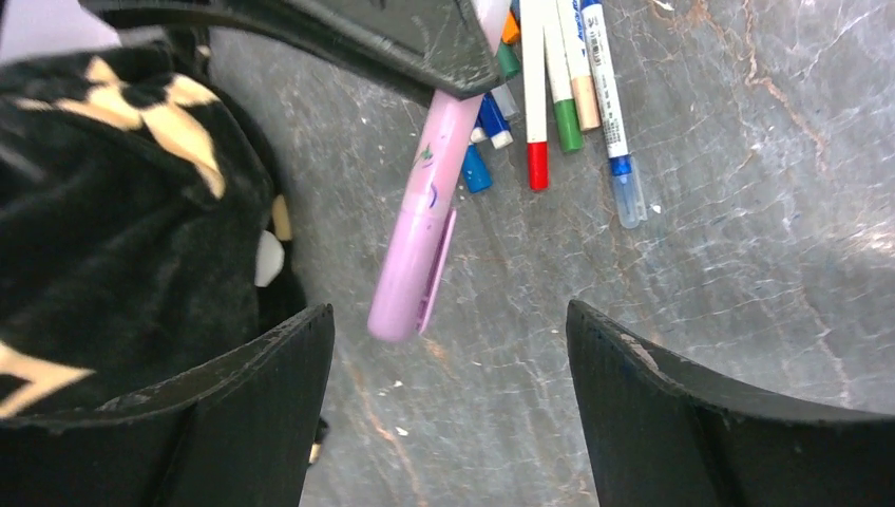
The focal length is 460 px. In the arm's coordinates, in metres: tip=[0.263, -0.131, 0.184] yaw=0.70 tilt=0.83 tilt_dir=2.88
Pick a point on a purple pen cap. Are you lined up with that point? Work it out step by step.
Purple pen cap: pixel (402, 305)
Going straight down, the gripper lands at: (448, 311)
Offset right in the picture ≈ -0.003 m
Offset up in the picture ≈ 0.007 m
Picture right, in the arm's axes = (cos(yaw), sin(yaw)) = (cos(0.70), sin(0.70)) = (0.765, 0.644)
Picture up, in the arm's axes = (-sin(yaw), cos(yaw)) = (-0.644, 0.765)
Move = offset right · picture right + offset up · picture up = -0.003 · (0.765, 0.644) + 0.007 · (-0.644, 0.765) = (-0.007, 0.003) m
Target = tip + move = (0.263, -0.131) + (-0.007, 0.003) = (0.256, -0.128) m
Distance to move = √((-0.007)² + 0.003²) = 0.008 m
Lined up (within 0.02 m)? 0.008 < 0.02, so yes
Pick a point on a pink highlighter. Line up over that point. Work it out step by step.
Pink highlighter: pixel (423, 227)
Going straight down, the gripper lands at: (448, 311)
Offset right in the picture ≈ 0.000 m
Offset up in the picture ≈ 0.029 m
Picture right, in the arm's axes = (cos(yaw), sin(yaw)) = (cos(0.70), sin(0.70)) = (0.765, 0.644)
Picture up, in the arm's axes = (-sin(yaw), cos(yaw)) = (-0.644, 0.765)
Move = offset right · picture right + offset up · picture up = 0.000 · (0.765, 0.644) + 0.029 · (-0.644, 0.765) = (-0.019, 0.022) m
Target = tip + move = (0.263, -0.131) + (-0.019, 0.022) = (0.244, -0.109) m
Distance to move = √((-0.019)² + 0.022²) = 0.029 m
Lined up before moving (within 0.02 m)? 0.029 ≥ 0.02, so no
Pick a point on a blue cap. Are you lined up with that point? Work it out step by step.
Blue cap: pixel (476, 174)
Going straight down, the gripper lands at: (448, 311)
Offset right in the picture ≈ -0.077 m, after correcting for the viewing angle (in raw pixels, the point is right of the landing spot)
Offset up in the picture ≈ 0.033 m
Picture right, in the arm's axes = (cos(yaw), sin(yaw)) = (cos(0.70), sin(0.70)) = (0.765, 0.644)
Picture up, in the arm's axes = (-sin(yaw), cos(yaw)) = (-0.644, 0.765)
Move = offset right · picture right + offset up · picture up = -0.077 · (0.765, 0.644) + 0.033 · (-0.644, 0.765) = (-0.080, -0.024) m
Target = tip + move = (0.263, -0.131) + (-0.080, -0.024) = (0.183, -0.155) m
Distance to move = √((-0.080)² + (-0.024)²) = 0.084 m
Lined up (within 0.02 m)? 0.084 ≥ 0.02, so no
